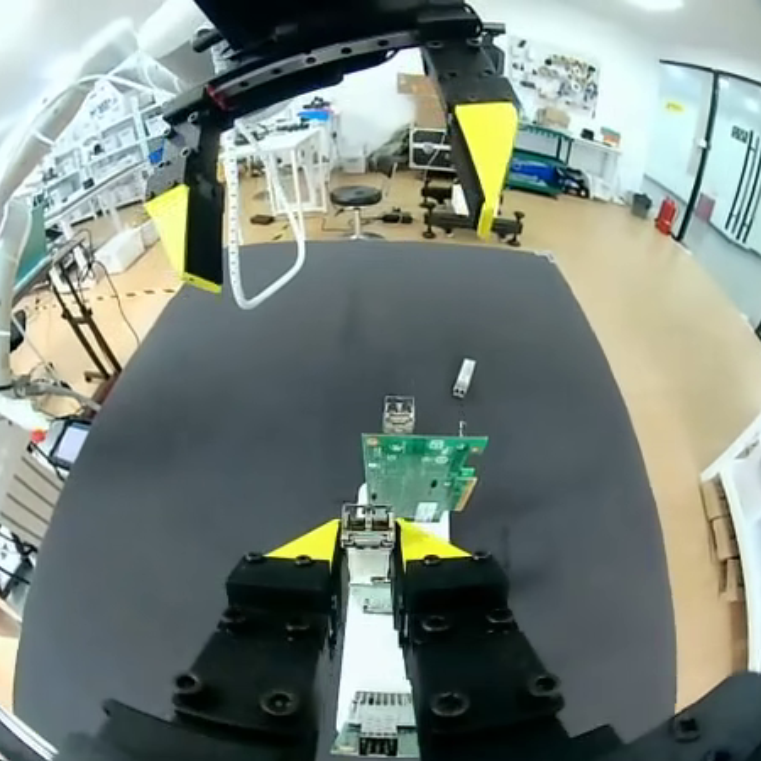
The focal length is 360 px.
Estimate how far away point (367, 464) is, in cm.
20.1
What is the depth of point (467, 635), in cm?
7.3
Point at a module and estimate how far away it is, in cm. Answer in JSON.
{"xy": [462, 377], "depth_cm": 39.4}
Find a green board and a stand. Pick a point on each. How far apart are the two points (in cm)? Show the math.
Green board: pixel (423, 470), depth ~ 20.5 cm
Stand: pixel (369, 651), depth ~ 22.2 cm
Gap in the image plane ~ 15.6 cm
Depth gap = 22.2 - 20.5 = 1.7 cm
Straight-line distance = sqrt(gap in the image plane**2 + depth gap**2) = sqrt(15.6**2 + 1.7**2) = 15.7 cm
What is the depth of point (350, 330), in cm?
46.0
